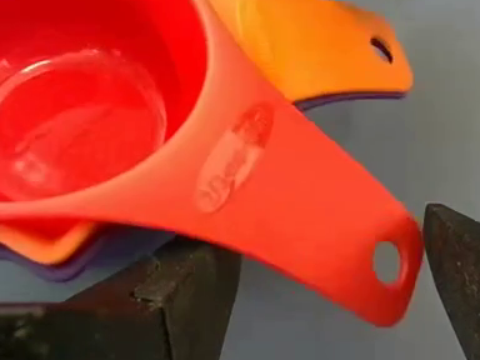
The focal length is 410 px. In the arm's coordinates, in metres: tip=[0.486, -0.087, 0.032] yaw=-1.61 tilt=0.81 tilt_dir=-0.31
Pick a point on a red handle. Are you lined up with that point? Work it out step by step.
Red handle: pixel (308, 203)
Where the gripper would land if it went straight down: (336, 221)
Gap right in the picture ≈ -0.015 m
Gap up in the picture ≈ -0.004 m
Picture right, in the arm's axes = (cos(yaw), sin(yaw)) = (cos(-1.61), sin(-1.61)) = (-0.039, -0.999)
Picture up, in the arm's axes = (-sin(yaw), cos(yaw)) = (0.999, -0.039)
Move = gap right × picture right + gap up × picture up = -0.015 × (-0.039, -0.999) + (-0.004) × (0.999, -0.039) = (-0.003, 0.015) m
Target = tip + move = (0.486, -0.087) + (-0.003, 0.015) = (0.483, -0.072) m
Length of the move = √((-0.003)² + 0.015²) = 0.015 m
Lined up (within 0.02 m)? 0.015 < 0.02, so yes
